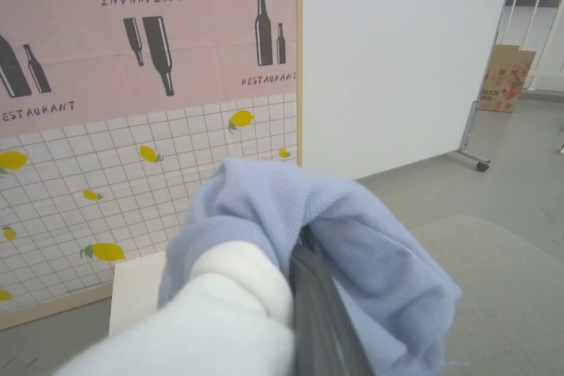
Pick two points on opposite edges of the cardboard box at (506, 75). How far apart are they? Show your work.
Physical size ~ 51.6 cm
Opposite edges: (496, 110), (515, 46)
Size in the image = sqrt((515 - 496)**2 + (110 - 46)**2) = 67 px
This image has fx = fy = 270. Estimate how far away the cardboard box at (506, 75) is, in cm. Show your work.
Depth = focal length * physical size / size in the image = 270 * 51.6 / 67 = 207.9 cm
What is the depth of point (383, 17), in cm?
99.9
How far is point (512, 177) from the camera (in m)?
1.466
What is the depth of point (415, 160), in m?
1.500
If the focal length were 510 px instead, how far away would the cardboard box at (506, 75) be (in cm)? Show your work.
Depth = focal length * physical size / size in the image = 510 * 51.6 / 67 = 392.8 cm
